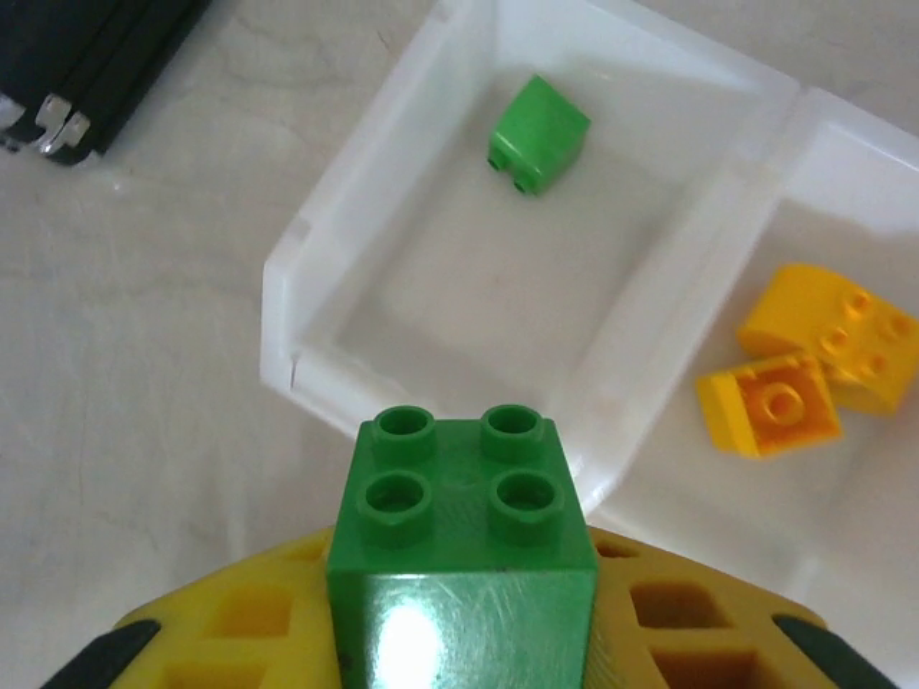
measured distance the small green studded plastic brick at pixel (537, 137) to the yellow lego at pixel (812, 309) = 126 mm.
the small green studded plastic brick at pixel (537, 137) range from camera = 234 mm.
grip width for the small green studded plastic brick at pixel (537, 137) = 35 mm.
farthest of the yellow lego at pixel (812, 309) and the green lego at pixel (461, 570) = The yellow lego.
